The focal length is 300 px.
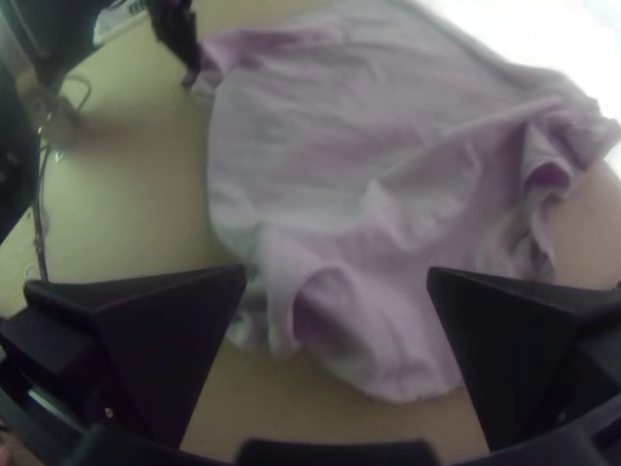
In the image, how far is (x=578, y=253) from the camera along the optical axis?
0.245m

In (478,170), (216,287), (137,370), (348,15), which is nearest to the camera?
(137,370)

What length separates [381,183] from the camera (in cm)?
27.3

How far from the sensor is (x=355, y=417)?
219mm

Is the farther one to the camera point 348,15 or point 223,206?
point 348,15

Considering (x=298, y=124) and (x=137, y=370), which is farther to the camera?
(x=298, y=124)

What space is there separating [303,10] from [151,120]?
332mm

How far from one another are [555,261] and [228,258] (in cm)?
34.9

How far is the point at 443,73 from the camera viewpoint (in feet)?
1.146

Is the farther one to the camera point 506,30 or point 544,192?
point 506,30

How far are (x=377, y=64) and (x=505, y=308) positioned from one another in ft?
1.304

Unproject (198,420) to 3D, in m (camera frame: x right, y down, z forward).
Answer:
(-0.107, 0.177, 0.222)

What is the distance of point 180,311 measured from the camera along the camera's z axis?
0.235 ft

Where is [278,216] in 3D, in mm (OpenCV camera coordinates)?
(-31, -16, 286)

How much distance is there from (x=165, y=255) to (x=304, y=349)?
16.7cm

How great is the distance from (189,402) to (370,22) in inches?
21.26

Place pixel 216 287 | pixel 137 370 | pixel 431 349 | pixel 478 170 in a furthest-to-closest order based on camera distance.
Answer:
pixel 478 170
pixel 431 349
pixel 216 287
pixel 137 370

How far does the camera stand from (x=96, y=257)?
0.285 m

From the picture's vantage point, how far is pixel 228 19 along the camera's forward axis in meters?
0.435

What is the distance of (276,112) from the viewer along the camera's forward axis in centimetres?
33.6

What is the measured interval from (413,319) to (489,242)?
11.9 centimetres

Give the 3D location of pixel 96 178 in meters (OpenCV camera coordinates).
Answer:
(-0.298, -0.064, 0.325)

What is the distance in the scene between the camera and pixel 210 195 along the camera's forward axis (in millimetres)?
300
